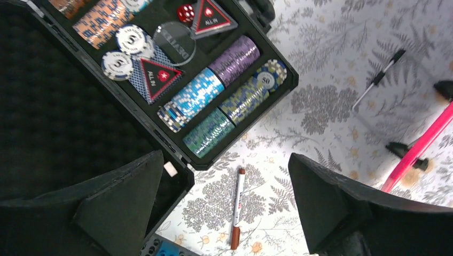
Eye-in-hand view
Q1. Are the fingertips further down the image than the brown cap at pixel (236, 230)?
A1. No.

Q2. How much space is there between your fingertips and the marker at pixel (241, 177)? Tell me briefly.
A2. The marker at pixel (241, 177) sits 25.2 centimetres from the gripper's fingertips.

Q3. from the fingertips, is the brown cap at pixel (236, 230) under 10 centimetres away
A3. No

